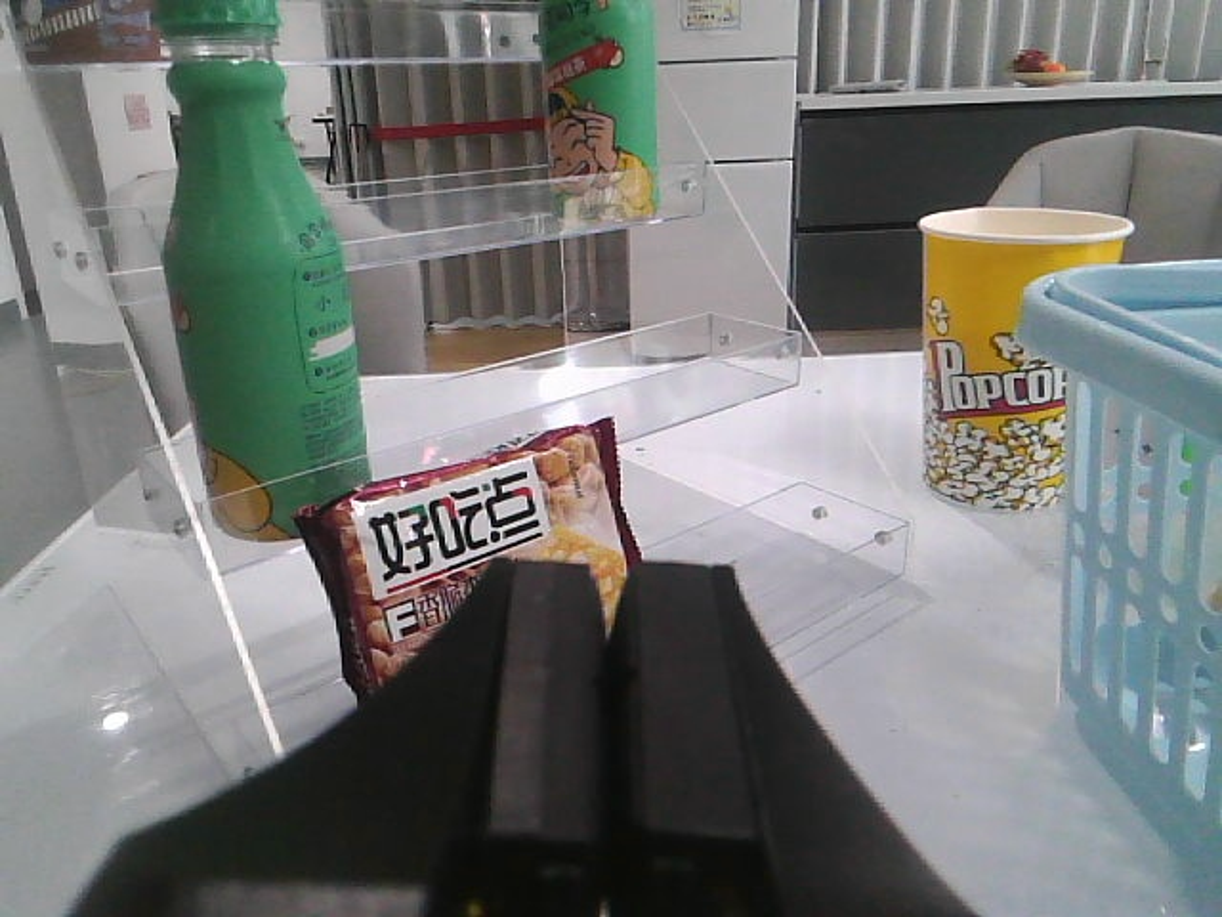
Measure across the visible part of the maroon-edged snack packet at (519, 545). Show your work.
Physical size ≈ 13.0 cm
Edges: (328, 599), (624, 516)
Size in the image = √((624 - 328)² + (599 - 516)²) = 307 px
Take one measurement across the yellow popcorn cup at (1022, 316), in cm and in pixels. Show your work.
Physical size ≈ 19.6 cm
Edges: (1017, 509), (1026, 209)
Size in the image = √((1026 - 1017)² + (509 - 209)²) = 300 px
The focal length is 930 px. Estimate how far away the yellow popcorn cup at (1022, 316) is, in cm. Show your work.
Distance from the camera = focal length · physical size / size in the image = 930 · 19.6 / 300 = 60.8 cm
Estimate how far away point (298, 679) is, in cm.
45.5
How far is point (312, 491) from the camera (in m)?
0.365
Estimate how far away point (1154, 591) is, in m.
0.327
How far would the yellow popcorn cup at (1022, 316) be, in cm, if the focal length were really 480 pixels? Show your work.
Distance from the camera = focal length · physical size / size in the image = 480 · 19.6 / 300 = 31.4 cm
